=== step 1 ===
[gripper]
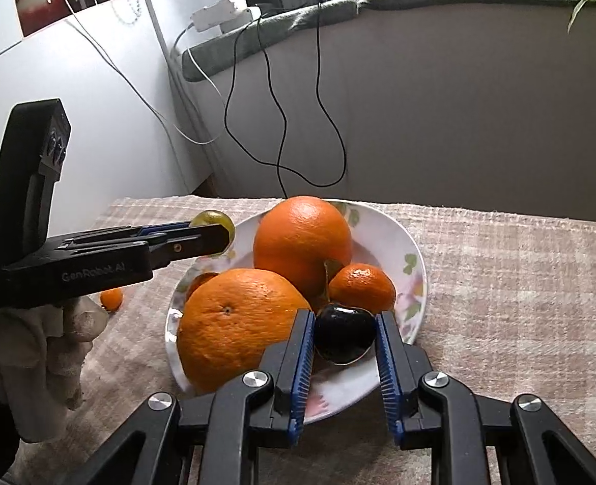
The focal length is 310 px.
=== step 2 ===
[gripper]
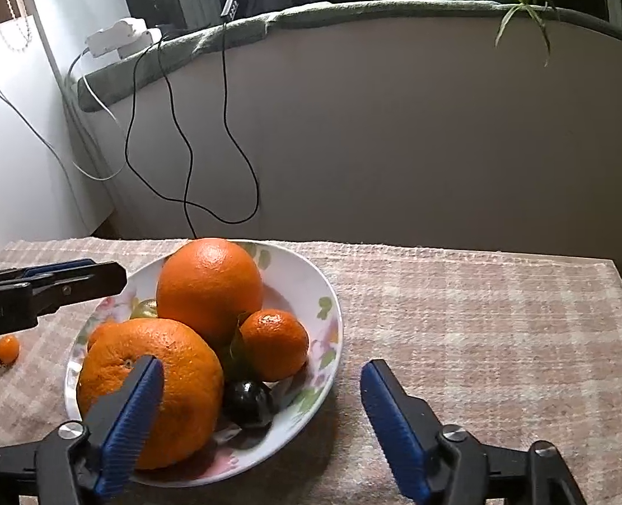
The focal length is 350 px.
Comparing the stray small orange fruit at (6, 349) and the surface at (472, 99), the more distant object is the surface at (472, 99).
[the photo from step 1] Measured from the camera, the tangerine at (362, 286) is 0.156 meters away.
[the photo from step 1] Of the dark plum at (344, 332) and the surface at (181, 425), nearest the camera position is the surface at (181, 425).
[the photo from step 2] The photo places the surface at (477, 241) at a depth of 0.578 meters.
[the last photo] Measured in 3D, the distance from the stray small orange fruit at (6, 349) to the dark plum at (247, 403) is 0.256 meters.
